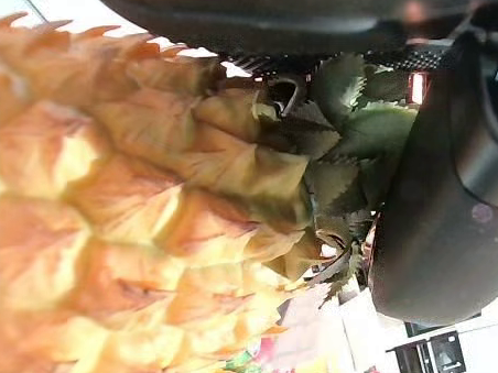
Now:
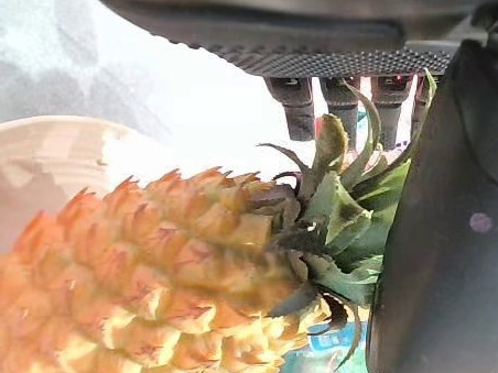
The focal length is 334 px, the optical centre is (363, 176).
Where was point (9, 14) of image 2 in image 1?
out of view
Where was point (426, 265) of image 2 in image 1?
on the gripper
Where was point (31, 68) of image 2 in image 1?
out of view
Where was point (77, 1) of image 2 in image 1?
out of view
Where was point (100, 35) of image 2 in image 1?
out of view
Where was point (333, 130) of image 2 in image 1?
moved
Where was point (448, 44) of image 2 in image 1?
on the gripper
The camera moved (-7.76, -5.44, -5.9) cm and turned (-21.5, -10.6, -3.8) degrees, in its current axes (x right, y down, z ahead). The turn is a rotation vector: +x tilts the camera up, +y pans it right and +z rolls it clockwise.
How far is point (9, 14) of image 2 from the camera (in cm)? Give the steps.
In image 1: out of view, so can't triangulate
Depth: about 48.2 cm
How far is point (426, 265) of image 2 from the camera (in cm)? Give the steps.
In image 1: it moves with the camera, so can't triangulate
Depth: about 7.0 cm
